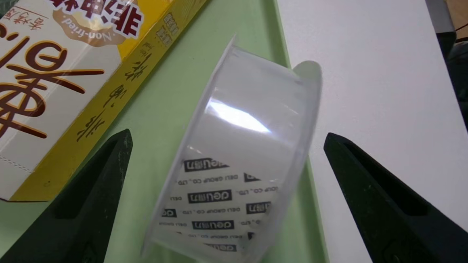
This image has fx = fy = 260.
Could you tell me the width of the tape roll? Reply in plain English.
To grasp the tape roll, the gripper must open about 36 mm.
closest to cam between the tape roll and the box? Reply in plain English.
Of the tape roll and the box, the shallower in depth is the tape roll.
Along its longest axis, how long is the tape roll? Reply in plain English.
End to end, the tape roll spans about 76 mm.
